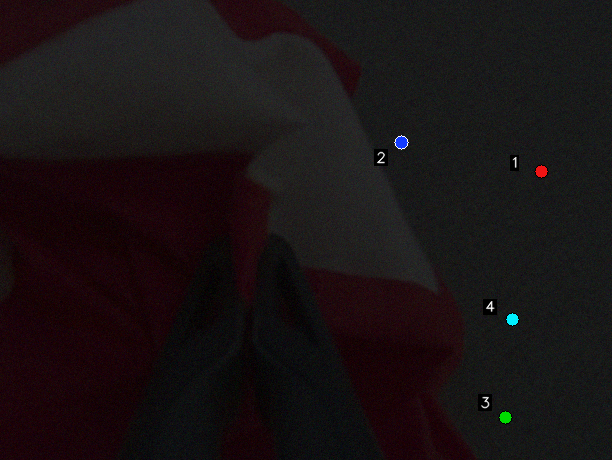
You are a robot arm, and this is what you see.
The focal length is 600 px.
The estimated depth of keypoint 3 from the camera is 0.18 m.
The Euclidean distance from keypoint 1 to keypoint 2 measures 0.06 m.
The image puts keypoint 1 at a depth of 0.25 m.
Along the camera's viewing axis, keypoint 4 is 0.20 m out.
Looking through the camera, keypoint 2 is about 0.23 m away.
